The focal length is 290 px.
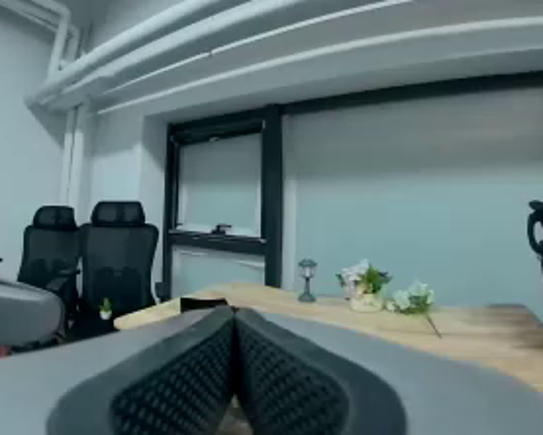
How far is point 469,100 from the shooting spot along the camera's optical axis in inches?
52.68

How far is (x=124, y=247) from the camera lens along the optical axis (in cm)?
175.4

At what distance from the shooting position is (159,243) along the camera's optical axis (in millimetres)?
2186

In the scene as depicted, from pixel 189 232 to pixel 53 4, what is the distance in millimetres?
2187

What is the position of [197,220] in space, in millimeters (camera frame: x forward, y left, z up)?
(2180, 556, -30)

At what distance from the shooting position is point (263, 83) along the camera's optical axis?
1498mm

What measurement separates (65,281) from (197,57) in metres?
1.527

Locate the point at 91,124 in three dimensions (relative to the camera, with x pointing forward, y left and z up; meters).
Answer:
(2.209, 1.582, 0.781)

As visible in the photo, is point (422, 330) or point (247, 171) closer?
point (422, 330)

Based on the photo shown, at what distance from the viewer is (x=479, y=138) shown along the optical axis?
1336mm

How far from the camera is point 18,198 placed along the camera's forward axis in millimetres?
1966

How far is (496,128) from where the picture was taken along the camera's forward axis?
4.234 ft

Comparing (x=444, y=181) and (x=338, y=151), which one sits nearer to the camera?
(x=444, y=181)

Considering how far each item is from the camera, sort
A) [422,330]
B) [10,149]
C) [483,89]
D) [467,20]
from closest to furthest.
[422,330] → [467,20] → [483,89] → [10,149]

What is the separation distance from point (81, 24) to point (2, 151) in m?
1.396

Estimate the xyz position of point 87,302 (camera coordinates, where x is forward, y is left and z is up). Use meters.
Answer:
(1.614, 1.107, -0.562)

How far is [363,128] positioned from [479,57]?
2.317 ft

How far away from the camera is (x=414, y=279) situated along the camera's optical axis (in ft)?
5.003

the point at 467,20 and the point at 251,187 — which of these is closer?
the point at 467,20

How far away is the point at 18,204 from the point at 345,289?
253.8 centimetres

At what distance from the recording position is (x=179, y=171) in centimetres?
221.0

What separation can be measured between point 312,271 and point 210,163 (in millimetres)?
1189

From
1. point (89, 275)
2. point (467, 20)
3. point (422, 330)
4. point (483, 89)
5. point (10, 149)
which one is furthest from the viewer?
point (10, 149)
